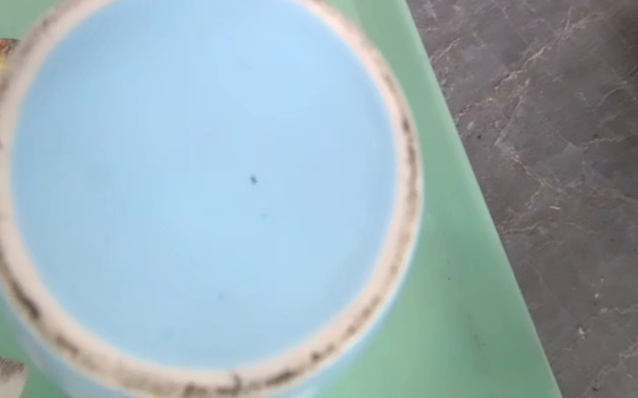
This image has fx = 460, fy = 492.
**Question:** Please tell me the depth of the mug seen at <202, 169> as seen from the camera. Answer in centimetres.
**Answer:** 6.2 centimetres

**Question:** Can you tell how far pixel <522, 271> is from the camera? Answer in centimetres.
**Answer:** 19.8 centimetres

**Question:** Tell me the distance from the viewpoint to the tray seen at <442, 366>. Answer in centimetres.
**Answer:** 17.4 centimetres

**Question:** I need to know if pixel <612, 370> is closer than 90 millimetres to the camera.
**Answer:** no

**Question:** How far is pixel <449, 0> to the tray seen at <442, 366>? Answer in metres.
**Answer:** 0.147 metres

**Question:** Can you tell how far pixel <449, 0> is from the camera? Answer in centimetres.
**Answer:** 22.1 centimetres

